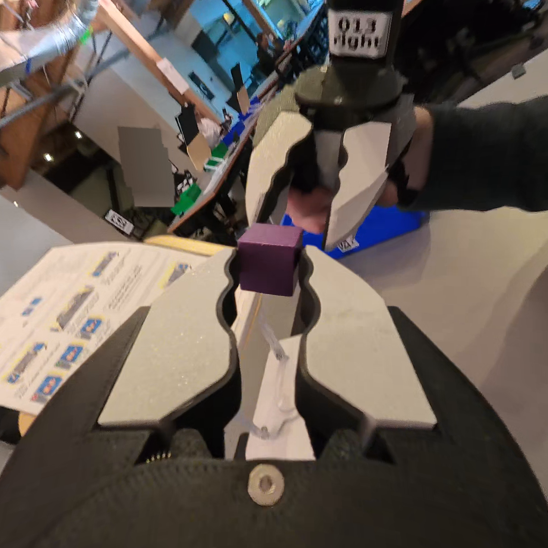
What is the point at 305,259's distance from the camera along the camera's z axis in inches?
4.62

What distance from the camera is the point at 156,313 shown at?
8.9 centimetres

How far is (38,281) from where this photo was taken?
0.508 meters

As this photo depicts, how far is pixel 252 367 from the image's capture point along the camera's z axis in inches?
24.66

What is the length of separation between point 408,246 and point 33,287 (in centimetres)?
64.6

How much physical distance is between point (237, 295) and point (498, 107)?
36.6 centimetres

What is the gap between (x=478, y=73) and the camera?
206.3cm

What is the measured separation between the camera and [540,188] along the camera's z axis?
30.4 cm

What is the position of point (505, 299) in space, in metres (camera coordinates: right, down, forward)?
(0.278, 0.031, 0.367)

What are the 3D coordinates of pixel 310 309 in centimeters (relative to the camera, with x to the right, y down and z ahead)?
(1.1, 1.2, 9.7)

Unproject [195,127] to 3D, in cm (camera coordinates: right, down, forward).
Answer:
(-70.4, -130.6, 267.2)

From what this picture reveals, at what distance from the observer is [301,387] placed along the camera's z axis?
7.3 centimetres

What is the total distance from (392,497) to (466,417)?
27mm

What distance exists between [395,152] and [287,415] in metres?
0.425

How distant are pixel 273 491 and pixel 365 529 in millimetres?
15

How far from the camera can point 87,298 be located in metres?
0.450

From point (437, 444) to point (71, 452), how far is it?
0.070 meters

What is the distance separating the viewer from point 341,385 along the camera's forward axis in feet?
0.226
